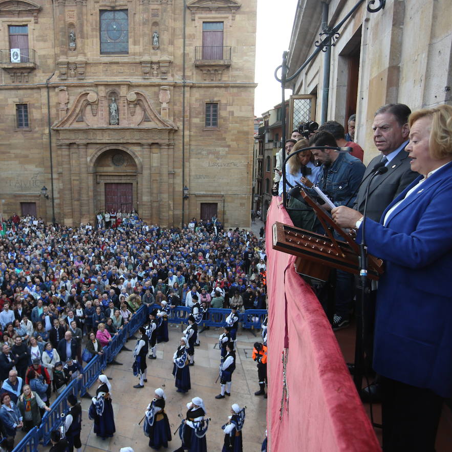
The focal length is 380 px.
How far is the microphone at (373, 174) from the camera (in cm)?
251.4
